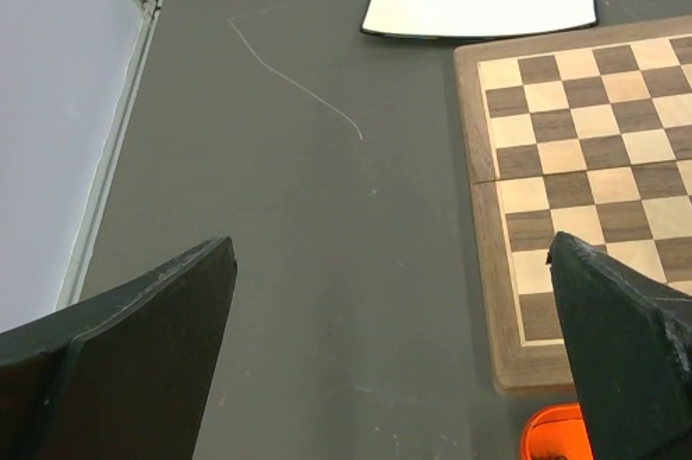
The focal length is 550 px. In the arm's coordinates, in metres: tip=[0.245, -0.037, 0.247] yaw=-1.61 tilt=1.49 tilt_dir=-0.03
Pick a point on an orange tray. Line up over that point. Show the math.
Orange tray: pixel (554, 432)
Going straight down, the gripper lands at: (452, 424)
Gap right in the image ≈ 0.060 m
Gap up in the image ≈ -0.007 m
Image right, in the arm's axes = (cos(yaw), sin(yaw)) = (cos(-1.61), sin(-1.61)) = (-0.039, -0.999)
Image up, in the arm's axes = (-sin(yaw), cos(yaw)) = (0.999, -0.039)
Move = gap right * image right + gap up * image up = 0.060 * (-0.039, -0.999) + (-0.007) * (0.999, -0.039) = (-0.009, -0.060) m
Target = tip + move = (0.245, -0.037) + (-0.009, -0.060) = (0.236, -0.097) m
Distance to move = sqrt((-0.009)^2 + (-0.060)^2) = 0.061 m
Lined up before the move (within 0.02 m)? 0.061 >= 0.02, so no
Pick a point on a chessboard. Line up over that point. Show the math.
Chessboard: pixel (625, 137)
Going straight down, the gripper lands at: (452, 424)
Gap right in the image ≈ 0.141 m
Gap up in the image ≈ 0.187 m
Image right, in the arm's axes = (cos(yaw), sin(yaw)) = (cos(-1.61), sin(-1.61)) = (-0.039, -0.999)
Image up, in the arm's axes = (-sin(yaw), cos(yaw)) = (0.999, -0.039)
Move = gap right * image right + gap up * image up = 0.141 * (-0.039, -0.999) + 0.187 * (0.999, -0.039) = (0.181, -0.148) m
Target = tip + move = (0.245, -0.037) + (0.181, -0.148) = (0.426, -0.185) m
Distance to move = sqrt(0.181^2 + (-0.148)^2) = 0.234 m
Lined up before the move (within 0.02 m)? 0.234 >= 0.02, so no
